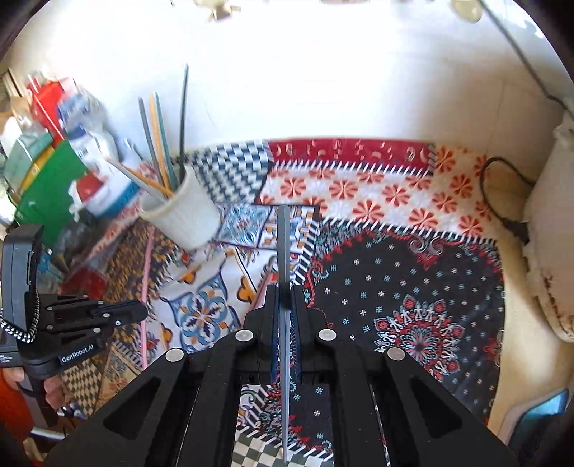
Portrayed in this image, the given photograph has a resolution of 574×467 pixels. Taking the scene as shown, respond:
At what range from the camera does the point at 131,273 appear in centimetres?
31.6

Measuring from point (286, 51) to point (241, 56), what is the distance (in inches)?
2.42

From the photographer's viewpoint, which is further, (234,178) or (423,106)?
(234,178)

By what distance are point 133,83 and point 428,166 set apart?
515 mm

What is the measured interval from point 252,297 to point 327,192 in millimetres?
168

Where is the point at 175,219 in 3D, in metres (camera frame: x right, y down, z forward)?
(-0.127, -0.022, 0.247)

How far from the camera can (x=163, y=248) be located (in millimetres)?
325

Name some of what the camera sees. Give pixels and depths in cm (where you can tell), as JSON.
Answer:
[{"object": "grey chopstick", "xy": [283, 244]}, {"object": "patterned cloth", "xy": [394, 272], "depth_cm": 21.1}]

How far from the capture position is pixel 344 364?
0.061m

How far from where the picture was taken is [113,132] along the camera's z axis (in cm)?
39.4

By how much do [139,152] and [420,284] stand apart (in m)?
0.616

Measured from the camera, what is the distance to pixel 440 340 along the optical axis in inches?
6.20

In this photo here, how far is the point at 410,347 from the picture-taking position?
6.55 inches

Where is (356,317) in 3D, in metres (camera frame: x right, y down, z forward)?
(0.075, 0.079, 0.200)

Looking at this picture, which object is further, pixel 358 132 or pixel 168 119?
pixel 168 119

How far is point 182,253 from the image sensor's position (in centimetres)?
30.6

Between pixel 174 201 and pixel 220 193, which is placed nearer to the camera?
pixel 174 201

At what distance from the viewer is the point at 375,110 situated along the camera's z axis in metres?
0.231
